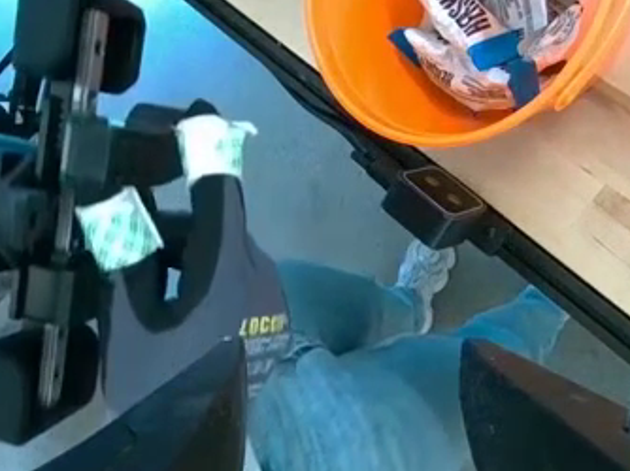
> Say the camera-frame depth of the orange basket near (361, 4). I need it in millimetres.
Approx. 330 millimetres
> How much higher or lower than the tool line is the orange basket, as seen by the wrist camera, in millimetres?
69 millimetres up
